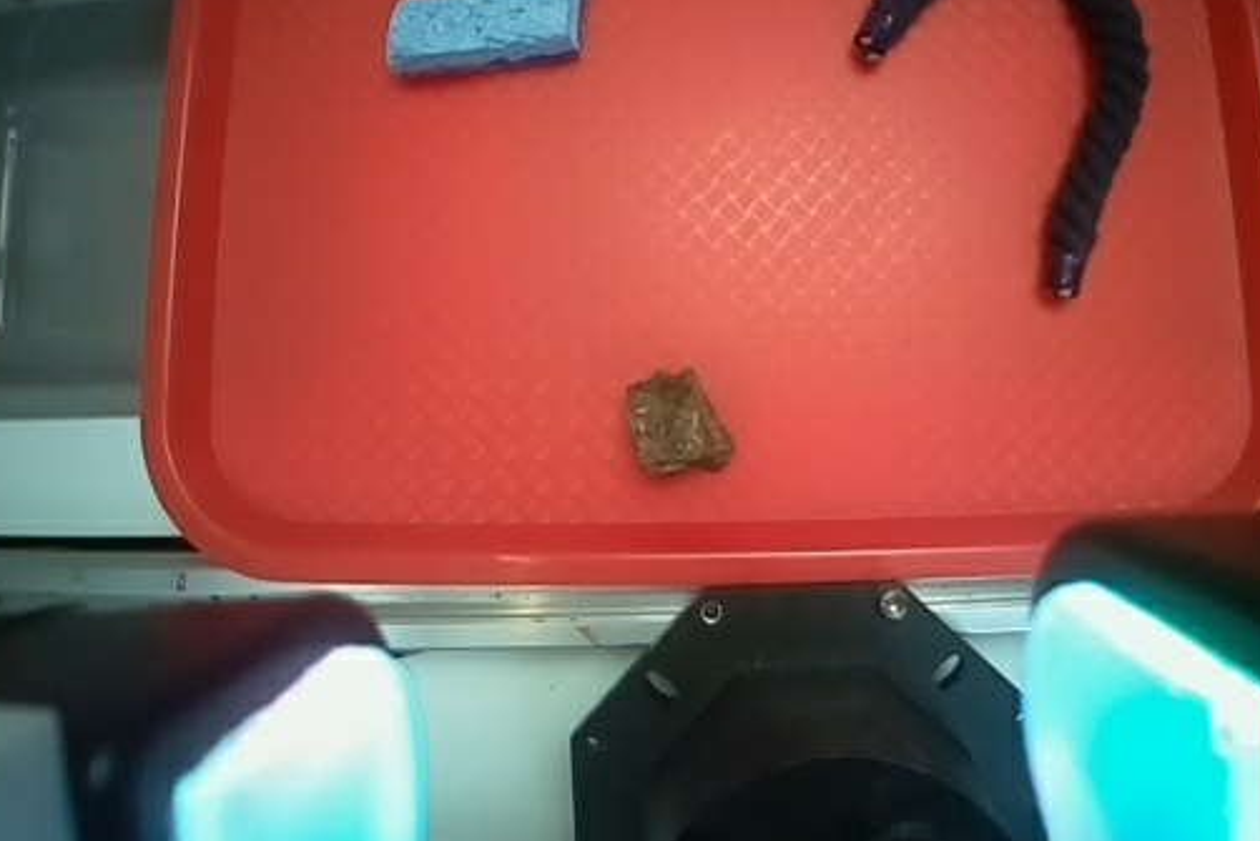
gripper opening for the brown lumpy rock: 33mm.
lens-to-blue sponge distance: 298mm.
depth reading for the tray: 275mm.
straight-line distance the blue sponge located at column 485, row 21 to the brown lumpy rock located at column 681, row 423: 161mm.
